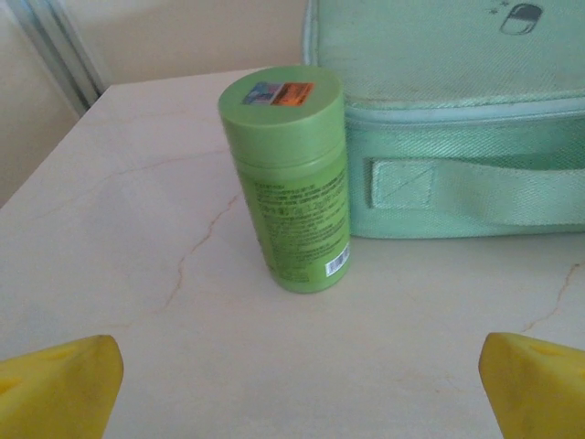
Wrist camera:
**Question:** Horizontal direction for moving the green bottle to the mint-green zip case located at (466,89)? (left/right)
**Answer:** right

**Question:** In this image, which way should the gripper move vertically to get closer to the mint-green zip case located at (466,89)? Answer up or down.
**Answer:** up

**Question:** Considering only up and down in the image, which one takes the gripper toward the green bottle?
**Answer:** up

